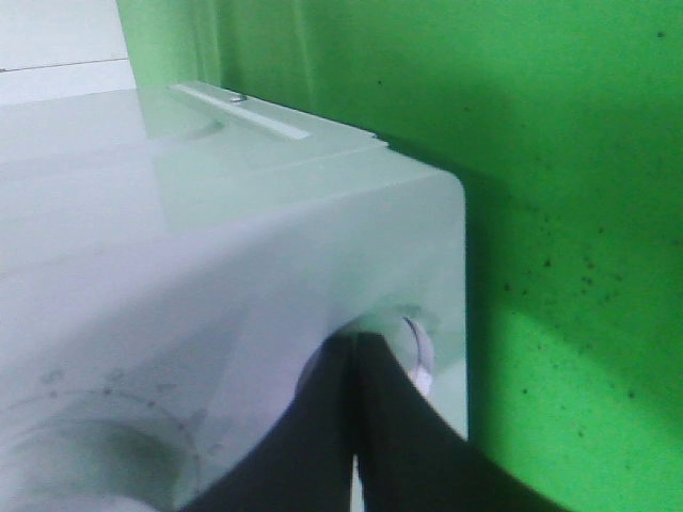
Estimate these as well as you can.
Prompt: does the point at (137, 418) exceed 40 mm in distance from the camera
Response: Yes.

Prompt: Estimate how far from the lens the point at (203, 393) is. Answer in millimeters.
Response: Approximately 102 mm.

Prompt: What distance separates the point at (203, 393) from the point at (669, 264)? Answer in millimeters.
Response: Approximately 89 mm.

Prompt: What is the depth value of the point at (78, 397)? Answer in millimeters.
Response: Approximately 92 mm.

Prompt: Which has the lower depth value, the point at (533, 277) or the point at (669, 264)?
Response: The point at (669, 264).

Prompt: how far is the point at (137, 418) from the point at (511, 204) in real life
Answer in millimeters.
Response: Approximately 93 mm.

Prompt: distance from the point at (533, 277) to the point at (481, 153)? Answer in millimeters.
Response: Approximately 33 mm.

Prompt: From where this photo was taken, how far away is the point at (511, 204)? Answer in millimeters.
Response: Approximately 129 mm.

